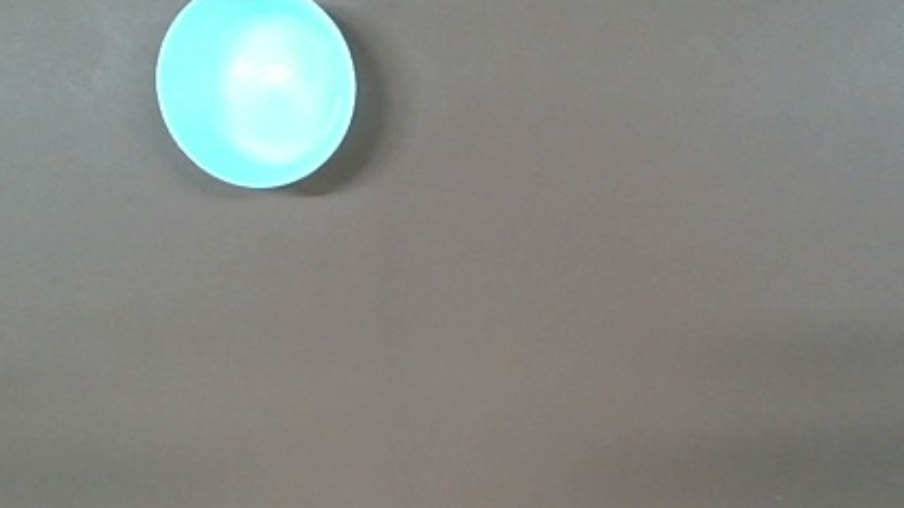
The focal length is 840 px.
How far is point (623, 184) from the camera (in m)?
0.55
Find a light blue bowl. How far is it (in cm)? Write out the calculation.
Position in the image: (254, 68)
Edge pixels: (156, 84), (355, 84)
Span in the image = 355 - 156 = 199 px
True span ≈ 11.9 cm
Distance = focal length * true span / span in the image = 840 * 11.9 / 199 = 50.2 cm
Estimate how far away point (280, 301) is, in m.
0.57
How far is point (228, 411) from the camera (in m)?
0.59
